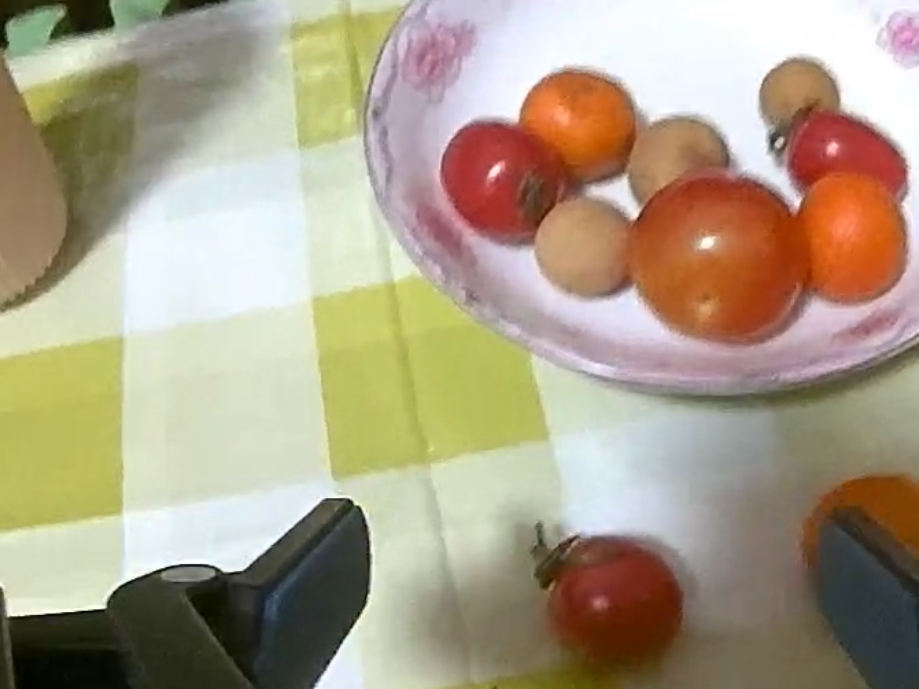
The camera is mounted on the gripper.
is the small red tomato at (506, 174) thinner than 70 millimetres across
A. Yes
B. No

A.

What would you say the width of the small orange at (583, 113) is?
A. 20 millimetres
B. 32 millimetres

B.

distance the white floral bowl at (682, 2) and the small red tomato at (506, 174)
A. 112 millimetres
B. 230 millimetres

A.

